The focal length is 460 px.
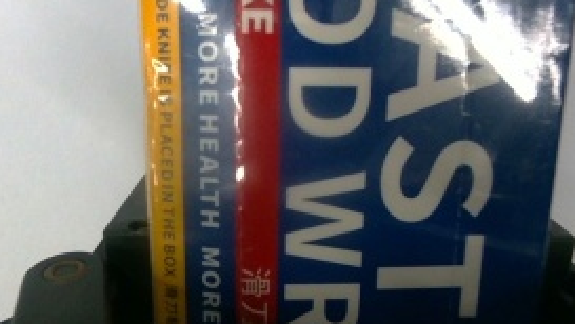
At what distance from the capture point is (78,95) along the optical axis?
11.4cm

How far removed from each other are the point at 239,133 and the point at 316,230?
1.4cm

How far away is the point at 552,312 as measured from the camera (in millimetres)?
68

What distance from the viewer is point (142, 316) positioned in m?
0.066

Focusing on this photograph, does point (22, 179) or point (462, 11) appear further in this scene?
point (22, 179)

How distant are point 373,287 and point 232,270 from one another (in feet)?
0.056

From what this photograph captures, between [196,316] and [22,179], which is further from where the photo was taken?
[22,179]

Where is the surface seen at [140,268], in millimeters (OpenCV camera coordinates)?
(-21, 15, 65)

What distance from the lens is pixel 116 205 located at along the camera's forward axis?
0.119 m

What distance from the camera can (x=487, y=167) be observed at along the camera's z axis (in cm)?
5.3

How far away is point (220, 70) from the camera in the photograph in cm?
5.0

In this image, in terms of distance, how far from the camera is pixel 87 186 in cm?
11.8

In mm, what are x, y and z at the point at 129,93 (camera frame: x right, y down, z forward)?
(-40, -17, 114)

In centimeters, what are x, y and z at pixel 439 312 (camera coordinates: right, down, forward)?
(1.8, 1.8, 5.6)

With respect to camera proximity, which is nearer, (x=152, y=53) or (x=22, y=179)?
(x=152, y=53)

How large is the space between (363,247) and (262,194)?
0.013m

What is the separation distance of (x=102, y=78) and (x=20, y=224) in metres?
0.045

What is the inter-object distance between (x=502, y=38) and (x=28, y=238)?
12.0 cm

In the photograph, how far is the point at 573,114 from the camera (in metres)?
0.120

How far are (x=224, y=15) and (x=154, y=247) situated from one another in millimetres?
28

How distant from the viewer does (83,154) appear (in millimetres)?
116
